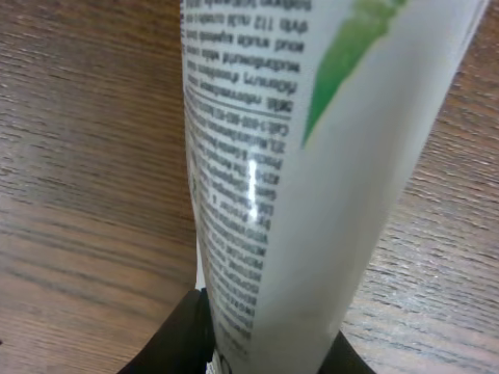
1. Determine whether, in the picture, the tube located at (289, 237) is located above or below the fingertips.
above
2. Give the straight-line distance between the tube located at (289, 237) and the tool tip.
approx. 4.2 centimeters
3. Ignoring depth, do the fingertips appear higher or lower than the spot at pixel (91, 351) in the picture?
higher
